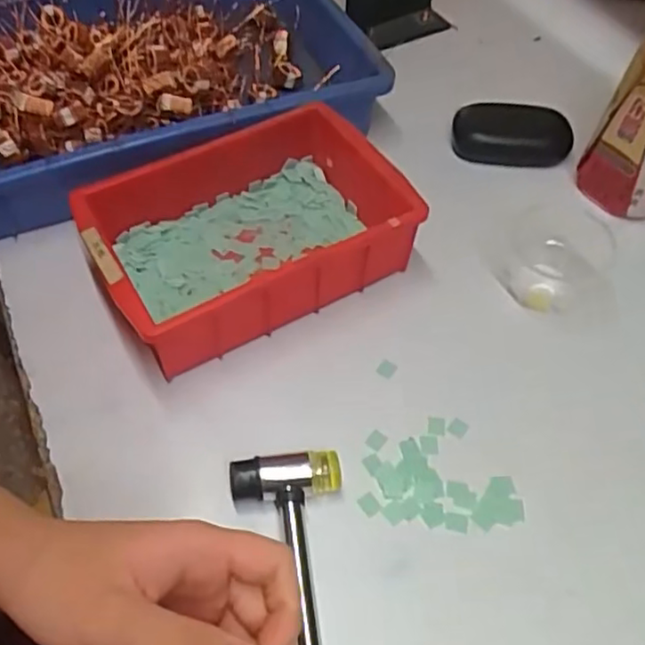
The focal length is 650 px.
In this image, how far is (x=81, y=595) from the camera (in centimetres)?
22.8

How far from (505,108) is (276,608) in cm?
42.4

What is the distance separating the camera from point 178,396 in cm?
39.4

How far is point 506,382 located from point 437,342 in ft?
0.160

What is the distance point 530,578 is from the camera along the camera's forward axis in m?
0.352

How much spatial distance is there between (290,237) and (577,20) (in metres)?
0.396

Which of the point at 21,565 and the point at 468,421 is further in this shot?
the point at 468,421

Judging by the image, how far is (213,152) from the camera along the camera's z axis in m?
0.447

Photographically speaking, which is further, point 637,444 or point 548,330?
point 548,330

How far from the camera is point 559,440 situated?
15.63 inches

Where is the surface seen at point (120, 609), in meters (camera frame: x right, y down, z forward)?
(-0.072, 0.102, 0.229)

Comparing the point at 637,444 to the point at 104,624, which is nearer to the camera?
the point at 104,624

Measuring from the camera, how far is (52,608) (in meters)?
0.227

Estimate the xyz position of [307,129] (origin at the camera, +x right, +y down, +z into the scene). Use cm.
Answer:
(-1.1, -13.8, 46.0)

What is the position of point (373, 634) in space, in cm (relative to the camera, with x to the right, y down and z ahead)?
(2.4, 15.5, 33.2)

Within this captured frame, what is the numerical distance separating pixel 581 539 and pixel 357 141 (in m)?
0.272

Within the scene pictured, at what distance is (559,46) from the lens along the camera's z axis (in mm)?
623

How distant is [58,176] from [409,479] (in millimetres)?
304

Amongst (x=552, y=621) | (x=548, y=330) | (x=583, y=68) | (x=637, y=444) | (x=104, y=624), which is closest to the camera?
(x=104, y=624)

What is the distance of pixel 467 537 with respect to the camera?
362 mm

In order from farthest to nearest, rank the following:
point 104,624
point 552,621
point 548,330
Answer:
point 548,330, point 552,621, point 104,624

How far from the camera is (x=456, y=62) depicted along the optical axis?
0.601 meters

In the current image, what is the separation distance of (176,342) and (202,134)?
0.169 metres
